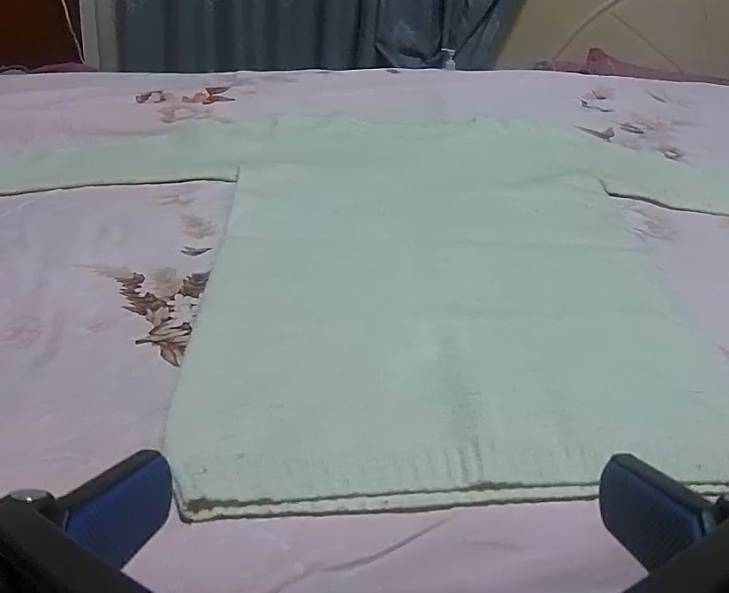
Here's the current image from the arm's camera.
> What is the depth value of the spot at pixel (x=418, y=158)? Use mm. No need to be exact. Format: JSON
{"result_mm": 658}
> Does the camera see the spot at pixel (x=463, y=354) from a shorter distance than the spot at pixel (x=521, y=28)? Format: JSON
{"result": true}
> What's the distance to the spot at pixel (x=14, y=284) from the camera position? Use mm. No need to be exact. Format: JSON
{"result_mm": 444}
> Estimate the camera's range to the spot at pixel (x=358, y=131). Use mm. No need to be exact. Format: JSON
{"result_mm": 710}
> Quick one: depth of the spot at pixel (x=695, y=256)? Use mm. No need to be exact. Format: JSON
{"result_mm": 519}
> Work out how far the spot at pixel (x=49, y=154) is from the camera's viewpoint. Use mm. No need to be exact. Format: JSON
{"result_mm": 633}
